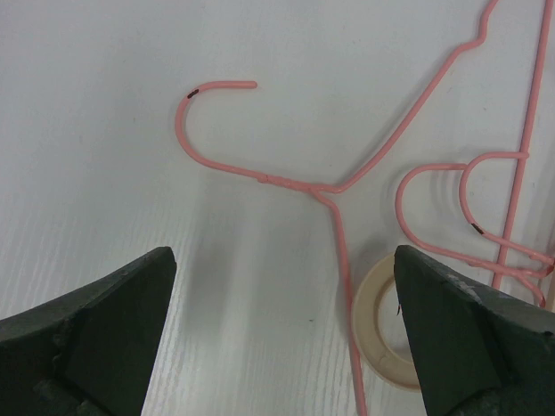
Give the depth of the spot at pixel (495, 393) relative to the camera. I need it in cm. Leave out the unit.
7.7

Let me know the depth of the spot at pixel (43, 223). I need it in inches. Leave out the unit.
8.5

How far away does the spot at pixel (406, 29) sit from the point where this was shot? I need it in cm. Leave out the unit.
24.8

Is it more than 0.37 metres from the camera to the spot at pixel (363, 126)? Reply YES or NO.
NO

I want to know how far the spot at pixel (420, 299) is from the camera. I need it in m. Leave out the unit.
0.119

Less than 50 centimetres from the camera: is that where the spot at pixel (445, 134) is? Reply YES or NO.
YES

